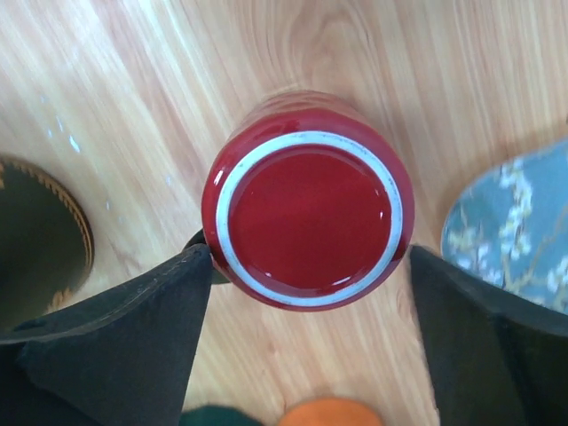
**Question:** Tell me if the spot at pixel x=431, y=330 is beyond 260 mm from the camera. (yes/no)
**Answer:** No

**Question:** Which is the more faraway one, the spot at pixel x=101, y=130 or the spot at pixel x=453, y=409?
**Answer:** spot at pixel x=101, y=130

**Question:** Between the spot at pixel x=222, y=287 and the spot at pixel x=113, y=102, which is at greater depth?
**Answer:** spot at pixel x=222, y=287

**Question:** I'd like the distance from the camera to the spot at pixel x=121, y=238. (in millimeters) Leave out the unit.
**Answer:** 239

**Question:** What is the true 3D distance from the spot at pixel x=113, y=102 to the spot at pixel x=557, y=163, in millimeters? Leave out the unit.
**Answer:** 254

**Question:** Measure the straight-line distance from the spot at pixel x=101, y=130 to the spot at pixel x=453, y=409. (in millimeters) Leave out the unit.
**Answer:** 212

